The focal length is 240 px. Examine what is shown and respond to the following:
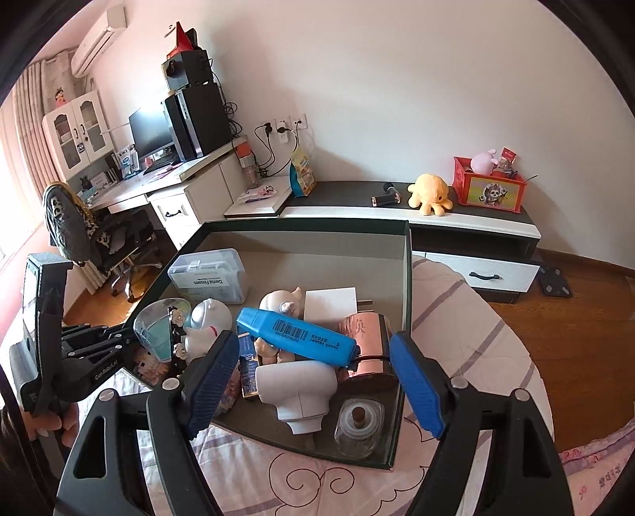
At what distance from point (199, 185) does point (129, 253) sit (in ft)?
3.147

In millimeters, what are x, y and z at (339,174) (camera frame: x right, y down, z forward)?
(143, -515, 1222)

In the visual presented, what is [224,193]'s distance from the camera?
1115mm

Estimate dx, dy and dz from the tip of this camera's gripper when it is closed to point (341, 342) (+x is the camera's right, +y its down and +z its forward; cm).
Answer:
(1.8, 1.1, 3.1)

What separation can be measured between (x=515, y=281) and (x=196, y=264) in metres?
1.223

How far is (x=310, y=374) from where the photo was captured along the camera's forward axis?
155 mm

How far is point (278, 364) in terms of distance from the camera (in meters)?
0.159

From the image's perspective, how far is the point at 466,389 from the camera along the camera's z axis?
0.066m

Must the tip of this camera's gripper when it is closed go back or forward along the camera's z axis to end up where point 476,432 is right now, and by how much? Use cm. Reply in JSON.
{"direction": "back", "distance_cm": 8.2}

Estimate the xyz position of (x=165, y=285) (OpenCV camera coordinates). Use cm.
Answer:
(-18.2, 1.6, 26.4)

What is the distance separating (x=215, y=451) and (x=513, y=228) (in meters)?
1.128

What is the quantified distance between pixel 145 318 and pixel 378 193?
106.7 centimetres

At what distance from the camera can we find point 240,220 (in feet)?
1.031

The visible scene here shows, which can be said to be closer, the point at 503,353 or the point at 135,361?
the point at 503,353

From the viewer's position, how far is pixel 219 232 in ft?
1.090

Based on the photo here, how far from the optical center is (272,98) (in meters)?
1.006

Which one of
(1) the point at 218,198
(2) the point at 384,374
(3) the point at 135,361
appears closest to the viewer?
(2) the point at 384,374

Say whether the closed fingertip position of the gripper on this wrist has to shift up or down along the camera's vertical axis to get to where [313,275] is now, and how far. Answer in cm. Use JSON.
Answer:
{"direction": "up", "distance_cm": 3.2}

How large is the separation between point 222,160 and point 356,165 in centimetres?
67.4

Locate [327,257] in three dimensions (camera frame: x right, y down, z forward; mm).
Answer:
(18, -19, 307)

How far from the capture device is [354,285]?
267 mm

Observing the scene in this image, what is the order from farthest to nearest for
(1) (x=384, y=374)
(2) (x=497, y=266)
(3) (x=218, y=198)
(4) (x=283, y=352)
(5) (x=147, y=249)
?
(5) (x=147, y=249)
(3) (x=218, y=198)
(2) (x=497, y=266)
(4) (x=283, y=352)
(1) (x=384, y=374)

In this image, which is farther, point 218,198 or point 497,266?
point 218,198

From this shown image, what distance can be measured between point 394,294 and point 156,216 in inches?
93.29

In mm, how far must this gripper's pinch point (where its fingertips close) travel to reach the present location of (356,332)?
56

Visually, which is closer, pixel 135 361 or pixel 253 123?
pixel 135 361

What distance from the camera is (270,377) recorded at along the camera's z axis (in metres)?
0.149
